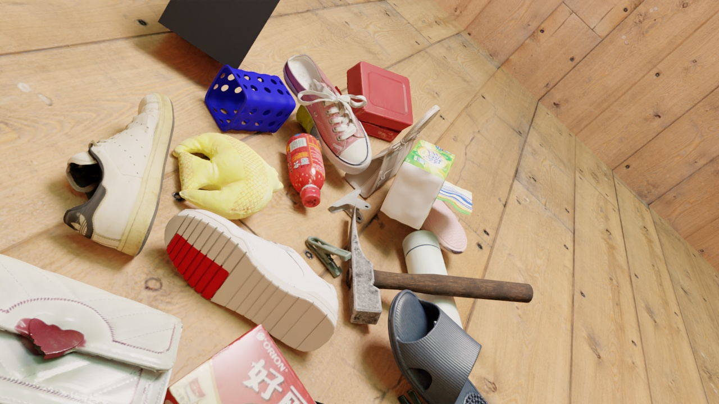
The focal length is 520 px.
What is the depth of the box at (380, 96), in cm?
115.4
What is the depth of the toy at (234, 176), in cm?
74.4
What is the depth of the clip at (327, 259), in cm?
78.6
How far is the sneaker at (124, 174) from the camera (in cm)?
62.0
